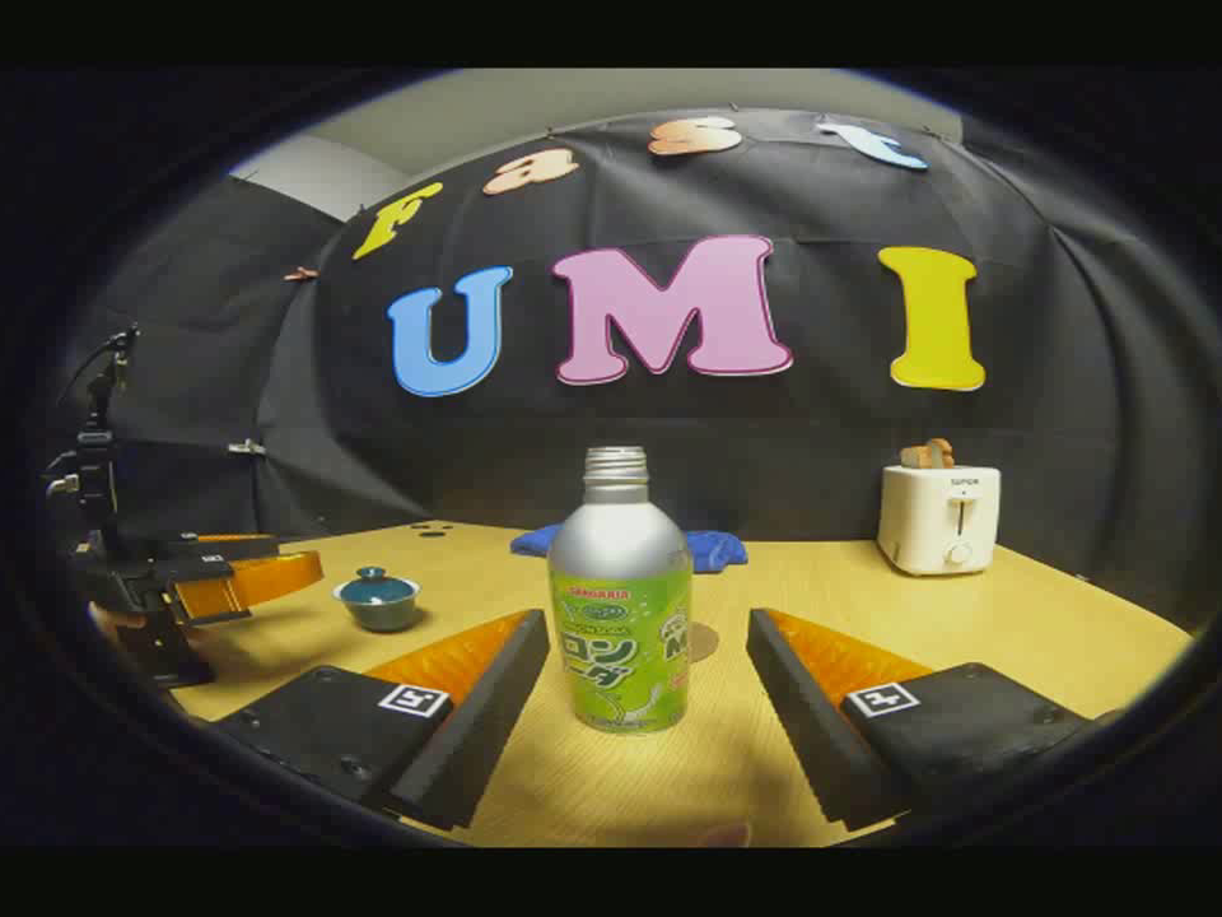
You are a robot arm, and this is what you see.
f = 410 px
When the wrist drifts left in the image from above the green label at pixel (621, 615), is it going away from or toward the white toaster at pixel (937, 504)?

away from

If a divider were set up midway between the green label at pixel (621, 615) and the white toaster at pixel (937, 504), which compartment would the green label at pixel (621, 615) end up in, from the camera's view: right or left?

left

